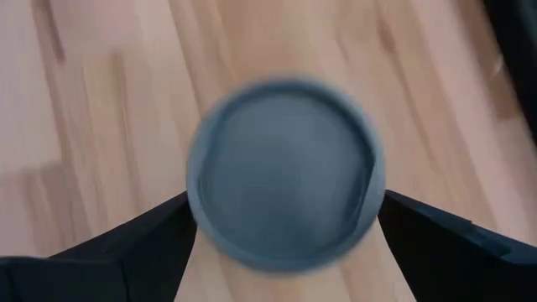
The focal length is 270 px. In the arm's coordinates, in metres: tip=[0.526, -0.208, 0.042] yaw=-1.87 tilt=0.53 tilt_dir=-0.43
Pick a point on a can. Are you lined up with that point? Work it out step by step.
Can: pixel (285, 171)
Going straight down, the gripper lands at: (293, 198)
Offset right in the picture ≈ -0.005 m
Offset up in the picture ≈ 0.009 m
Picture right, in the arm's axes = (cos(yaw), sin(yaw)) = (cos(-1.87), sin(-1.87)) = (-0.295, -0.956)
Picture up, in the arm's axes = (-sin(yaw), cos(yaw)) = (0.956, -0.295)
Move = offset right × picture right + offset up × picture up = -0.005 × (-0.295, -0.956) + 0.009 × (0.956, -0.295) = (0.010, 0.002) m
New position = tip + move = (0.526, -0.208) + (0.010, 0.002) = (0.536, -0.206) m
Length of the move = √(0.010² + 0.002²) = 0.010 m
Lined up (within 0.02 m)? 0.010 < 0.02, so yes
